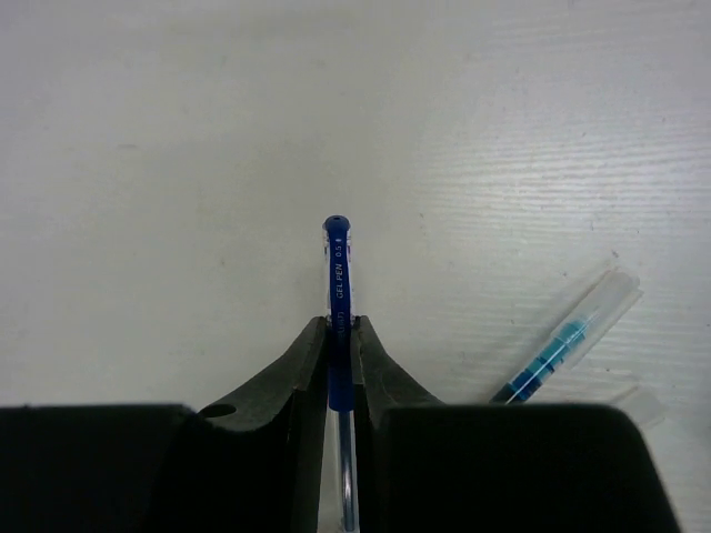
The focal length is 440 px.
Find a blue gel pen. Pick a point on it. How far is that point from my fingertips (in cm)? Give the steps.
Where the fingertips would meet: pixel (342, 326), depth ≈ 14.9 cm
Blue gel pen: pixel (616, 293), depth ≈ 17.8 cm
Ahead = object depth - fingertip depth = 17.8 - 14.9 = 2.9 cm
Right of the fingertips ≈ 11.1 cm
Down from the fingertips ≈ -0.9 cm
Total distance = √(ahead² + right² + down²) = √(2.9² + 11.1² + (-0.9)²) = 11.5 cm
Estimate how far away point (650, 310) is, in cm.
17.6
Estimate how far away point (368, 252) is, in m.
0.198
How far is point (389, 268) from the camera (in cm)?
19.6
